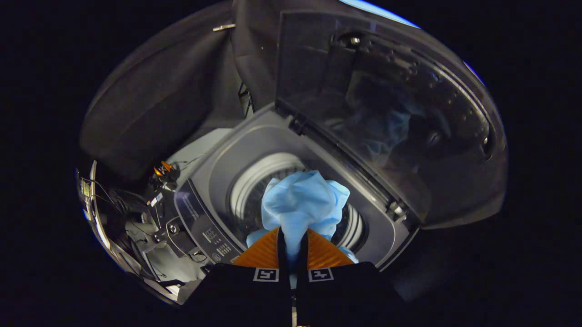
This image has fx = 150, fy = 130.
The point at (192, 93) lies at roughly 503 mm from the camera.
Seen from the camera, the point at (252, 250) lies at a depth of 91 mm.
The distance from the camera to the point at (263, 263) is 76 mm.
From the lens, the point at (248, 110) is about 568 mm away.
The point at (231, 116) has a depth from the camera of 616 mm.
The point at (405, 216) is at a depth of 172 mm.
